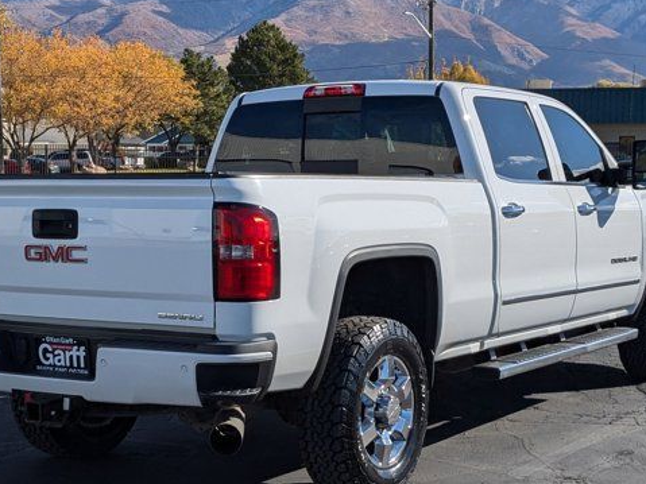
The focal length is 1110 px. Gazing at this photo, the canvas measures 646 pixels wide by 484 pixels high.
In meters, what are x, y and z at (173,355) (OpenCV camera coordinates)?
(-0.63, 0.47, 4.64)

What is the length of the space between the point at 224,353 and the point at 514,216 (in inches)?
98.6

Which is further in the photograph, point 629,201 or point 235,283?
point 629,201

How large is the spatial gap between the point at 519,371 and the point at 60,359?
269cm

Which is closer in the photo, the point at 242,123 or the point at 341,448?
the point at 341,448

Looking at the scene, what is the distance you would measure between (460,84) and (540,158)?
0.75 m

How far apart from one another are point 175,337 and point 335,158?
2503mm

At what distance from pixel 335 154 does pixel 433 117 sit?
684 millimetres

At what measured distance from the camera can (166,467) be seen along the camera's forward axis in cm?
625

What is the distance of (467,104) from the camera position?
6639mm

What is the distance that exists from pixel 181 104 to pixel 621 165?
61784 mm

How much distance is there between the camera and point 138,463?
20.8ft

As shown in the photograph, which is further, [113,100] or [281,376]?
[113,100]

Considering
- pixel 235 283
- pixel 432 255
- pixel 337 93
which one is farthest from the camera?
pixel 337 93

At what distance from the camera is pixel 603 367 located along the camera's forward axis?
30.2ft

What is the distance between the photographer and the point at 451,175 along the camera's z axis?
6.51 meters

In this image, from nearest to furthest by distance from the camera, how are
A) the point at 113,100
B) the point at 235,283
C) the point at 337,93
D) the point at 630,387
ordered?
1. the point at 235,283
2. the point at 337,93
3. the point at 630,387
4. the point at 113,100

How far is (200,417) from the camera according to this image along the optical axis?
16.5ft

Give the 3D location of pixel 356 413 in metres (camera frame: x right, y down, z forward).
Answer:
(0.16, 0.80, 5.20)

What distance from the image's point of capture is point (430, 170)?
6.63 meters

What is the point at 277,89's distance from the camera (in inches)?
286

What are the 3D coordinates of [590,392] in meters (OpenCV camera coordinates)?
(1.96, 1.11, 8.20)

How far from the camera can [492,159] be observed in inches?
261
